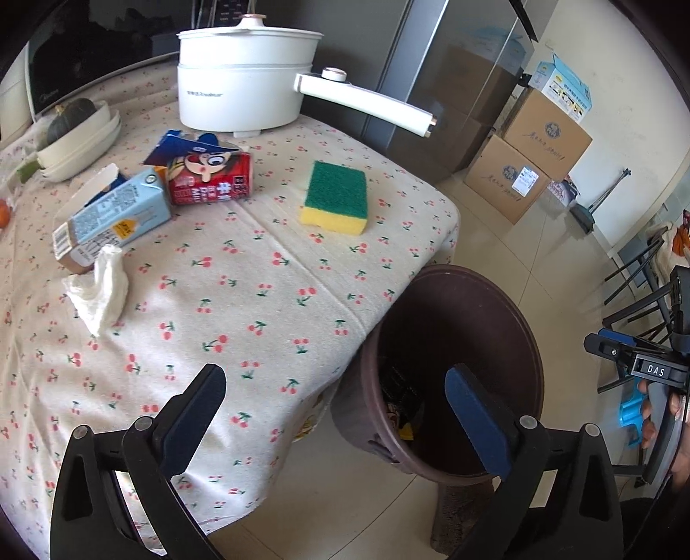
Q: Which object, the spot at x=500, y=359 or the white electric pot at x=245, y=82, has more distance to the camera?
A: The spot at x=500, y=359 is more distant.
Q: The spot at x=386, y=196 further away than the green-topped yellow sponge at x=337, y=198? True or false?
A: true
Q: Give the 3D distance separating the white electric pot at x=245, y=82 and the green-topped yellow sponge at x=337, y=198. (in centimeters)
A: It comes to 22.9 cm.
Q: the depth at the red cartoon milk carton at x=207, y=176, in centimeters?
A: Maybe 20.6 cm.
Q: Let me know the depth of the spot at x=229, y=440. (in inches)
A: Roughly 5.5 in from the viewpoint.
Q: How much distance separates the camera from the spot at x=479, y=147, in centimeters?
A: The spot at x=479, y=147 sits about 95.6 cm away.
